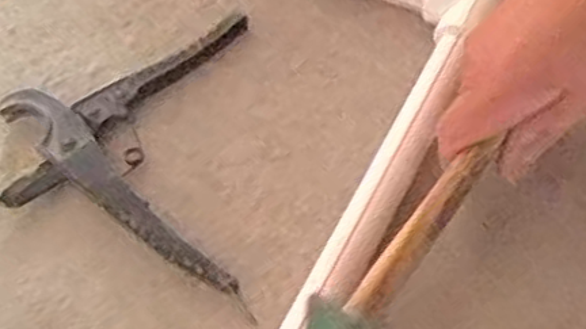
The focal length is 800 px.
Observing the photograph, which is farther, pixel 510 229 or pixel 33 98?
pixel 33 98

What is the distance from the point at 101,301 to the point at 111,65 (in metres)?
0.164

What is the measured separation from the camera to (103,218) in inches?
18.61

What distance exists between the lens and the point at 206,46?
1.707ft

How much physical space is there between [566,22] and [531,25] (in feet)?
0.057

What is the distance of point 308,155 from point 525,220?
134mm

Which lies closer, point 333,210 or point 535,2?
point 535,2

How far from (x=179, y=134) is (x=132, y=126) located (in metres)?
0.029

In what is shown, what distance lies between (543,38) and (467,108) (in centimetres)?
5.1

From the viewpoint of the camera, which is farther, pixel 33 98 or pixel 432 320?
pixel 33 98

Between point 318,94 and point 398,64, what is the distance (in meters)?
0.056

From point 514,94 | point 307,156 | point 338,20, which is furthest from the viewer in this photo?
point 338,20

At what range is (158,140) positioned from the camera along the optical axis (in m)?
0.497

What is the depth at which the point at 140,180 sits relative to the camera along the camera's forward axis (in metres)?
0.484

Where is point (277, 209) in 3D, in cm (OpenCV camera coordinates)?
(-0.9, 2.6, 47.4)

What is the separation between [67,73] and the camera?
53.1 centimetres

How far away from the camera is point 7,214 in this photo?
1.566ft

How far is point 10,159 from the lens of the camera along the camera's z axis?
50.2 cm

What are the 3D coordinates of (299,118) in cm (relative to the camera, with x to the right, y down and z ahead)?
(0.4, -2.9, 50.4)

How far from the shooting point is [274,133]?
1.640ft

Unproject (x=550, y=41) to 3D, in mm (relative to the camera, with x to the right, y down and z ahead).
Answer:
(125, -60, 386)

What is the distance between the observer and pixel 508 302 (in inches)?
17.15

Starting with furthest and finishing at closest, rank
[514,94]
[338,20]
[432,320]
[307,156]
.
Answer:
[338,20] > [307,156] > [432,320] > [514,94]
